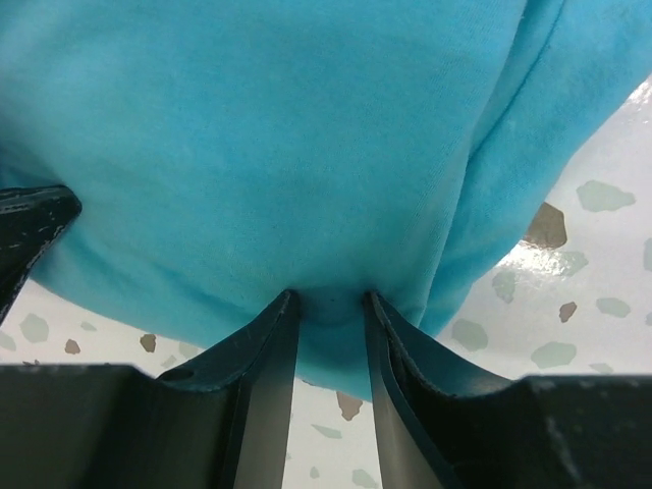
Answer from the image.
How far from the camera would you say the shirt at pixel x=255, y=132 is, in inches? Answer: 4.8
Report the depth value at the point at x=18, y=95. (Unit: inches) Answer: 5.1
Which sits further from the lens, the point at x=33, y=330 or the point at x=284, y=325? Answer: point at x=33, y=330
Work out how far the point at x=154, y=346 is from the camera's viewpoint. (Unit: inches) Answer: 7.7
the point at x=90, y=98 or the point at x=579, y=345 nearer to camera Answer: point at x=90, y=98
